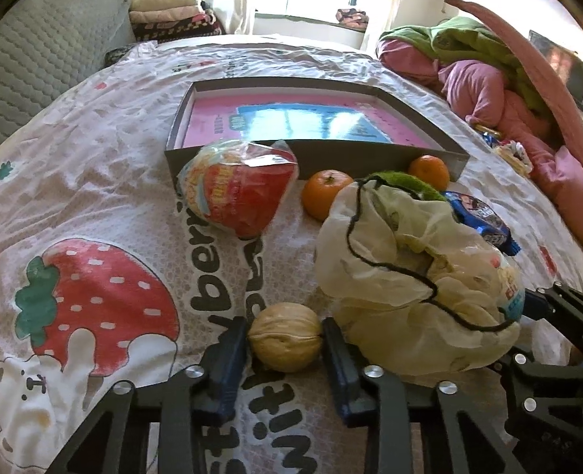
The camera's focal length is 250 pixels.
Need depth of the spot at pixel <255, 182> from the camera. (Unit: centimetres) around 12.0 cm
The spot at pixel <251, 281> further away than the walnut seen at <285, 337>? yes
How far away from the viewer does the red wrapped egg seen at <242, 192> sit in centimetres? around 12.0 cm
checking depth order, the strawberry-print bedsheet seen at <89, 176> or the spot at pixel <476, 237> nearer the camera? the spot at pixel <476, 237>
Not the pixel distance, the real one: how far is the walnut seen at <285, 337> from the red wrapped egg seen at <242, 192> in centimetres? around 7.1 cm
